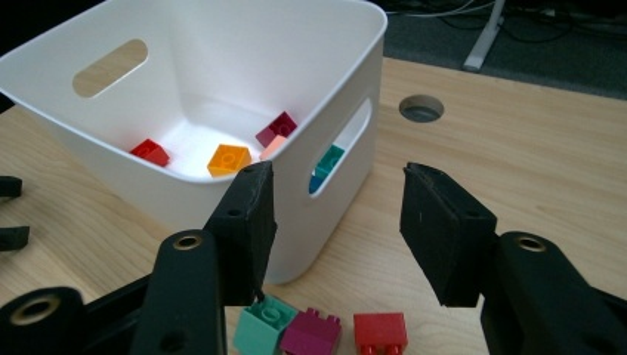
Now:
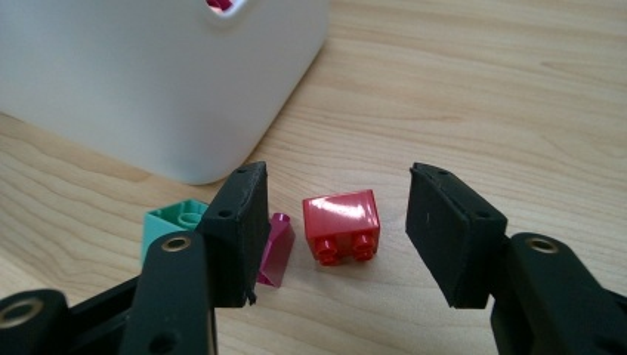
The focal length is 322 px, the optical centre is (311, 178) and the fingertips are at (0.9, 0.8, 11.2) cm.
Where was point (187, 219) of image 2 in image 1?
[267, 314]
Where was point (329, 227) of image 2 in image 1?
[371, 337]
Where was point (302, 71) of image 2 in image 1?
[353, 195]
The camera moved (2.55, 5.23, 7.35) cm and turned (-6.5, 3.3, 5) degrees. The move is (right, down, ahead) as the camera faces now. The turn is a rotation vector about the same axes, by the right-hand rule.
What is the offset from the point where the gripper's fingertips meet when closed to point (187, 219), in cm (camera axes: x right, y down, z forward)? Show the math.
In image 1: (267, 314)
Lens distortion: small
With the camera's turn undone = (267, 314) rotated by (6.5, -3.3, -5) degrees = (260, 278)
Parallax in x = 260 - 187 = 73 px
Pixels from centre = 260 - 311 = -51 px
Depth = (focal length × move right - pixels from centre × move ahead) / parallax = (322 × 2.55 - (-51) × 7.35) / 73 = (821.1 - (-374.85)) / 73 = 1195.95 / 73 = 16.4 cm
Right of the camera = (x - centre x) × depth / focal length = (187 - 311) × 16.4 / 322 = -6.3 cm
Down from the camera = (y - centre y) × depth / focal length = (219 - 178) × 16.4 / 322 = 2.1 cm
Offset = (right, down, depth) - fingertips = (-6.3, 2.1, 16.4) - (0.9, 0.8, 11.2) = (-7.2, 1.3, 5.2) cm
If I closed now, would that point be between the fingertips? no
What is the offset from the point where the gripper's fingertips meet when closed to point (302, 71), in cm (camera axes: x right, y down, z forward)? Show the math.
In image 1: (353, 195)
Lens distortion: small
With the camera's turn undone = (353, 195) rotated by (6.5, -3.3, -5) degrees = (334, 156)
Parallax in y = 156 - 71 = 85 px
Pixels from centre = 156 - 178 = -22 px
Depth = (focal length × move down - pixels from centre × move ahead) / parallax = (322 × 5.23 - (-22) × 7.35) / 85 = (1684.06 - (-161.7)) / 85 = 1845.76 / 85 = 21.7 cm
Right of the camera = (x - centre x) × depth / focal length = (302 - 311) × 21.7 / 322 = -0.6 cm
Down from the camera = (y - centre y) × depth / focal length = (71 - 178) × 21.7 / 322 = -7.2 cm
Offset = (right, down, depth) - fingertips = (-0.6, -7.2, 21.7) - (0.9, 0.8, 11.2) = (-1.5, -8.0, 10.5) cm
If I closed now, would that point be between the fingertips? no
